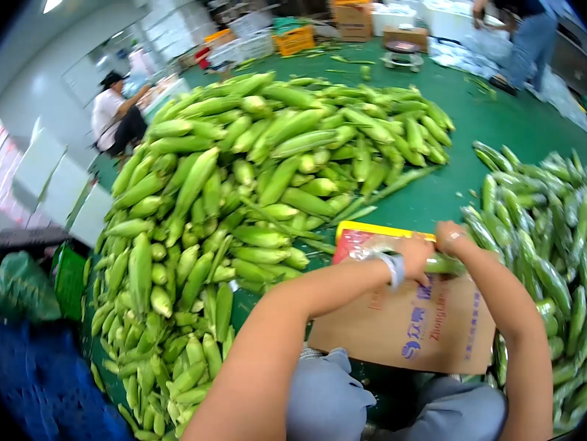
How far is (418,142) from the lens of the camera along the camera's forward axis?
75.0 centimetres

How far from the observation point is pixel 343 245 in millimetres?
536

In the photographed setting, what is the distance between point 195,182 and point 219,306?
1.341ft

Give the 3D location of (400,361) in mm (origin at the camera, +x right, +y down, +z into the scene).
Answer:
(220, 291, 360)

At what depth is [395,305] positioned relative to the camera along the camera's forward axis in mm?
425

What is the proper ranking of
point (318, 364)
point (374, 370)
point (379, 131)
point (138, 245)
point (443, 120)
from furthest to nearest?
1. point (443, 120)
2. point (379, 131)
3. point (138, 245)
4. point (374, 370)
5. point (318, 364)

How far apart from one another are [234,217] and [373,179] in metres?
0.511

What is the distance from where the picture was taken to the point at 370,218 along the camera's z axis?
0.769 m

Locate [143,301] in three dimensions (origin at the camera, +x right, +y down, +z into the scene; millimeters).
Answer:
(-416, 223, 493)

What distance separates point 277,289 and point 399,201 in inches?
24.84

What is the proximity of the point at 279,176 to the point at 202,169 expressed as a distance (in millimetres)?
234

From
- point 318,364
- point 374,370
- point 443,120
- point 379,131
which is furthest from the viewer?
point 443,120

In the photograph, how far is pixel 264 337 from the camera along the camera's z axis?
0.215 meters

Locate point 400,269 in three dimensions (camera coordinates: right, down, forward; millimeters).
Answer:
(182, 83, 348)

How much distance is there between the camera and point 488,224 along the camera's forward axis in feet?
1.748

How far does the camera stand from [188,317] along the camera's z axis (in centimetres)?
63.7

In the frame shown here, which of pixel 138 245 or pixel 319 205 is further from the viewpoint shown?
pixel 319 205

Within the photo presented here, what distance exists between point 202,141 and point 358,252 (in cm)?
53.4

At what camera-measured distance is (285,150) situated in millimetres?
666

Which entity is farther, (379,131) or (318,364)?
(379,131)

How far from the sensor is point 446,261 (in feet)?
1.268

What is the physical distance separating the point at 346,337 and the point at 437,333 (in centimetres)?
19.9
